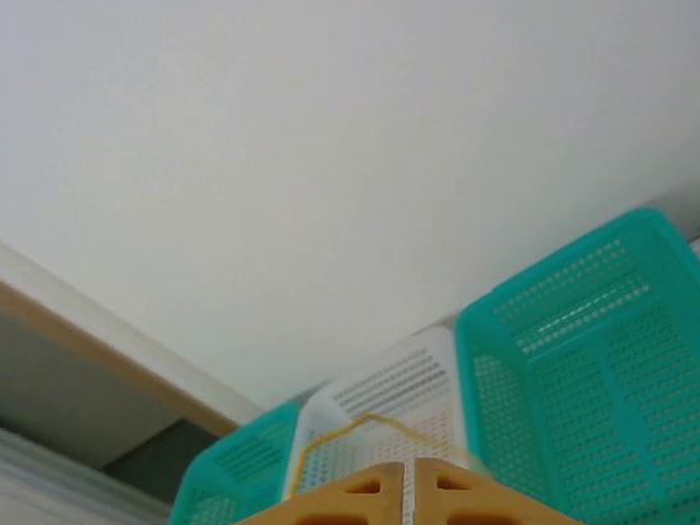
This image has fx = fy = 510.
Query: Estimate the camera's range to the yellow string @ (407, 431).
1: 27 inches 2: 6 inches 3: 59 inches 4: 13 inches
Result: 1
